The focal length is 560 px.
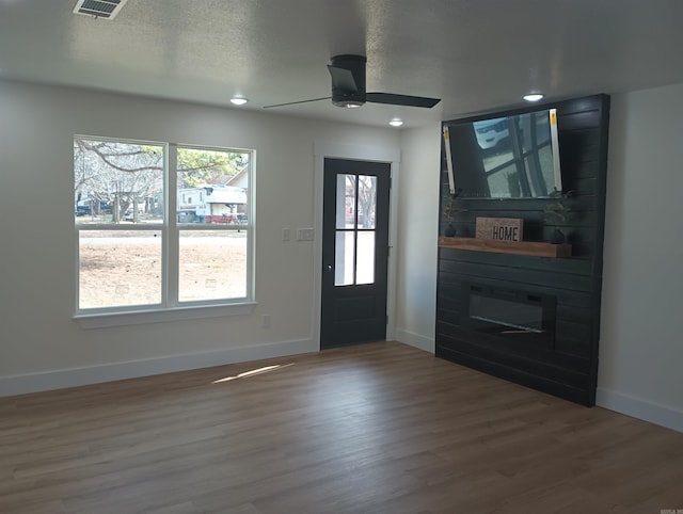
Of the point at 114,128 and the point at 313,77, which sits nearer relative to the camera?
the point at 313,77

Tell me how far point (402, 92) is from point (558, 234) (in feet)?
5.57

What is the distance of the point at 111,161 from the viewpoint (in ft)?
15.9

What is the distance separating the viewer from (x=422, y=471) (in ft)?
10.7

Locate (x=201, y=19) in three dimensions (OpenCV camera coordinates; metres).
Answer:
(-0.69, -1.17, 2.75)

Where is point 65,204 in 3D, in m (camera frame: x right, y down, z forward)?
(-2.26, -0.43, 4.57)

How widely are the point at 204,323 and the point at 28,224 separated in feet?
5.66

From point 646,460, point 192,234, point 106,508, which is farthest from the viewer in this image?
point 192,234

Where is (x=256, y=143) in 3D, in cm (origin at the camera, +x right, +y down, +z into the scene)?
(-83, -111, 546)

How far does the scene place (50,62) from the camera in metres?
3.68

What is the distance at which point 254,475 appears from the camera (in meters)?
3.18

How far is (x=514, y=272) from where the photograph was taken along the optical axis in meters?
5.05

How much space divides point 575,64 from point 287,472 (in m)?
3.03

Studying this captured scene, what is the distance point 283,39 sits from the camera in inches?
120

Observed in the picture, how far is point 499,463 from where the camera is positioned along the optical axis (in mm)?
3410

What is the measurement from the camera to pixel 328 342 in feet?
20.0

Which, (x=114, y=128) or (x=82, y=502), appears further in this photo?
(x=114, y=128)

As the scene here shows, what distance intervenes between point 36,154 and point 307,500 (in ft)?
11.2

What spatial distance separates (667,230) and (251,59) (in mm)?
3145

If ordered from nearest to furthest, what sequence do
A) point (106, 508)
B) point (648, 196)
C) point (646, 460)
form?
point (106, 508)
point (646, 460)
point (648, 196)

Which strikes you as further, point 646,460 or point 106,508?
point 646,460

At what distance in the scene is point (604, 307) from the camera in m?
4.42

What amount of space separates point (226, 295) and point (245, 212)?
2.79 ft
